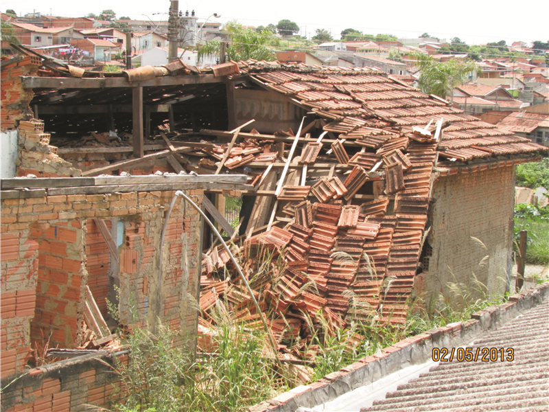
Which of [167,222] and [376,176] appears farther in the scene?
[376,176]

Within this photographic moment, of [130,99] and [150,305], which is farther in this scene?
[130,99]

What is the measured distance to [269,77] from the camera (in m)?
14.3

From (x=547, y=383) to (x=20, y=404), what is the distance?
16.9 ft

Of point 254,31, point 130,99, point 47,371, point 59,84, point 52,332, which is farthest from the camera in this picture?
point 254,31

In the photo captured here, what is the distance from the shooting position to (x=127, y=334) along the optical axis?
7.16m

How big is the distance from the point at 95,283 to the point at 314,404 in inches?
283

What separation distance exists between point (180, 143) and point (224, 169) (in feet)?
5.69

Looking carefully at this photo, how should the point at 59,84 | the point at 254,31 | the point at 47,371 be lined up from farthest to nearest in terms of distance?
the point at 254,31
the point at 59,84
the point at 47,371

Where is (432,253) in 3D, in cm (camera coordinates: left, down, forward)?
(-310, 92, 1157)

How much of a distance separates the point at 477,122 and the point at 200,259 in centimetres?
1040

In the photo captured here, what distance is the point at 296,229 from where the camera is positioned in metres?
10.4

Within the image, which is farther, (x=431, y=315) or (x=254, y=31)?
(x=254, y=31)

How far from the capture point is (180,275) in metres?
7.73

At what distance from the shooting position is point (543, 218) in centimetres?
2558

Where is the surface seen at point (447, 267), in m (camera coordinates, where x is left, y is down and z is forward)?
(-3.54, 1.26, 12.10)

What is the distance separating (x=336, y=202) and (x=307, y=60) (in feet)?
130

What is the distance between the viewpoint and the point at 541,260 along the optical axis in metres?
21.6

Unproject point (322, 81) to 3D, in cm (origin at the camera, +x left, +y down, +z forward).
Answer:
(-126, -324, 1535)

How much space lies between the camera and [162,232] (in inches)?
292

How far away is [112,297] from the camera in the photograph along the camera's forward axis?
10.9 m

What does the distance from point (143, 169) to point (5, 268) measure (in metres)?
6.55

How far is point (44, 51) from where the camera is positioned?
36188mm
